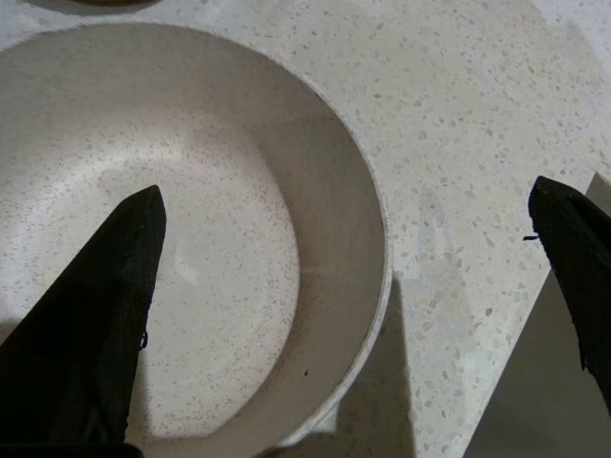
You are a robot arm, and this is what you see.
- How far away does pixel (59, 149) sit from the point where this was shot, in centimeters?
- 16.9 centimeters
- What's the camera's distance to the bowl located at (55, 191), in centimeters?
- 17.3 centimeters
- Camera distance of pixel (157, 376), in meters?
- 0.165 meters
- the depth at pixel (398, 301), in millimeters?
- 194 millimeters
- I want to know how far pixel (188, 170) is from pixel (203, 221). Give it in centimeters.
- 2.0 centimeters
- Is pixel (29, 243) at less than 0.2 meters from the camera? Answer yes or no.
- Yes
